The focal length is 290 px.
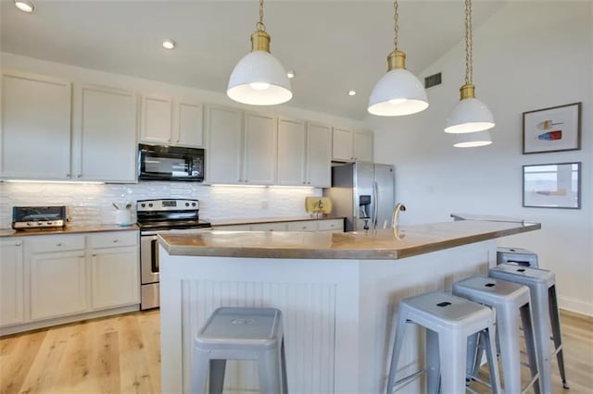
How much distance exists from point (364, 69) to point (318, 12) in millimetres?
1311

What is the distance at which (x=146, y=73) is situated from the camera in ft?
11.1

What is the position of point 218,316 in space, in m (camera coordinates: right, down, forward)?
(-0.33, 0.51, 1.21)

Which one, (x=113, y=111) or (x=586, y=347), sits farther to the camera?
(x=113, y=111)

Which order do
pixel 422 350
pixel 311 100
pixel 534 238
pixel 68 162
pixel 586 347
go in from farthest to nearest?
pixel 311 100, pixel 534 238, pixel 68 162, pixel 586 347, pixel 422 350

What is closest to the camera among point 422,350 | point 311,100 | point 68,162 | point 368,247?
point 368,247

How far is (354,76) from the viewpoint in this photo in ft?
13.8

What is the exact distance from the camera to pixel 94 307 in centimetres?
279

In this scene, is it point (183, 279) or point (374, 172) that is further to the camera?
point (374, 172)

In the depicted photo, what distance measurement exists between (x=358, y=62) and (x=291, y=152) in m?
1.54

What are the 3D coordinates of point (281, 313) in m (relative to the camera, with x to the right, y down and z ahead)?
(-0.07, 0.51, 1.25)

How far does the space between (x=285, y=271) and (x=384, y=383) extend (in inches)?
31.1

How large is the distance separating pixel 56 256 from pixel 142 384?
61.6 inches

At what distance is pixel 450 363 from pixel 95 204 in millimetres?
3586

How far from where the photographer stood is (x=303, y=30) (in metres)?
3.21

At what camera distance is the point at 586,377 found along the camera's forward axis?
1.95 metres

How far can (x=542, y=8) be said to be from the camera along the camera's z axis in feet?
10.6

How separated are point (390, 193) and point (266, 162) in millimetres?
2162

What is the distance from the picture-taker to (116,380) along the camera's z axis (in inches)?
75.4

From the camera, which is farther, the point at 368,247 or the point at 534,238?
the point at 534,238

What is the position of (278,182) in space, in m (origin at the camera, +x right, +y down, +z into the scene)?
(-0.26, -0.21, 4.16)

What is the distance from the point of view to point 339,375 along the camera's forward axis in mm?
1340

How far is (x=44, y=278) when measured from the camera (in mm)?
2590
